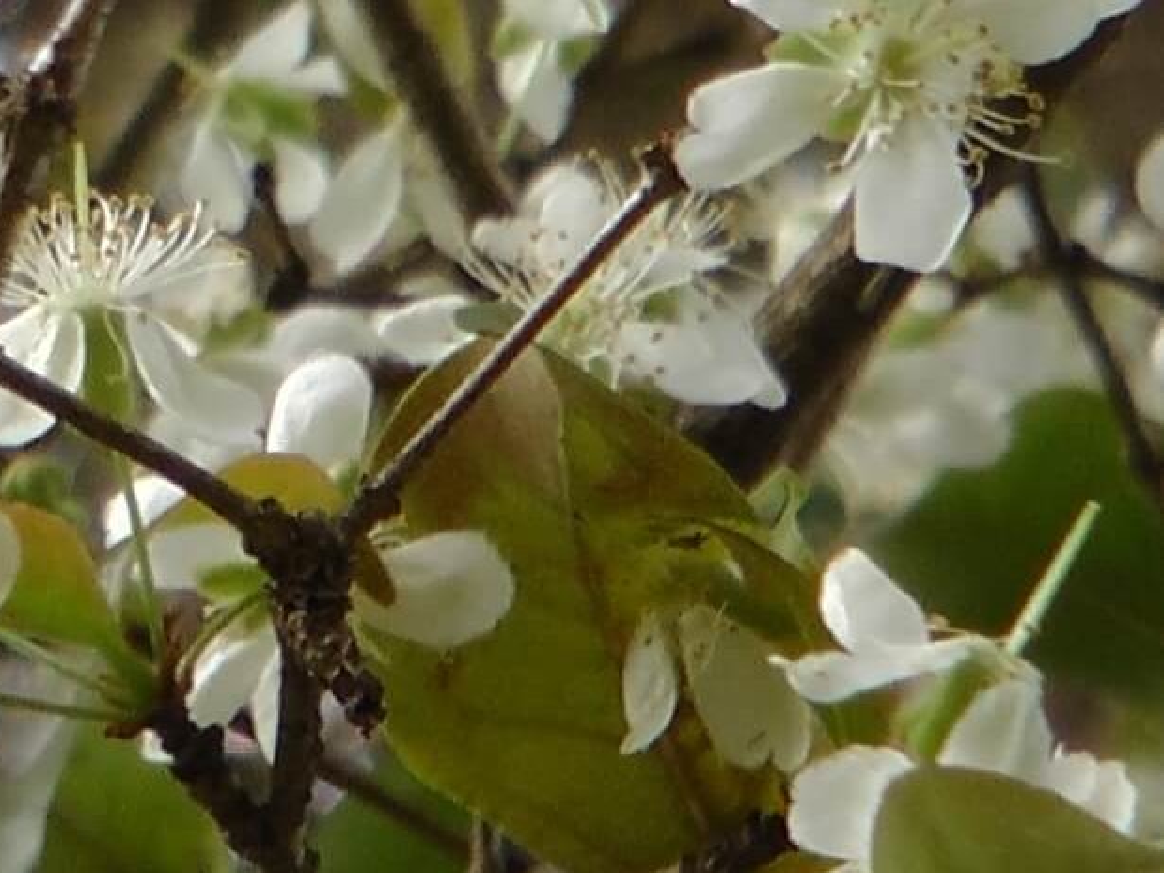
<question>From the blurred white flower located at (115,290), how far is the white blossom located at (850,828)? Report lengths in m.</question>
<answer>0.06</answer>
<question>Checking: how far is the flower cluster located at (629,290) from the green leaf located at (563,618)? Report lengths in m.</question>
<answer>0.03</answer>
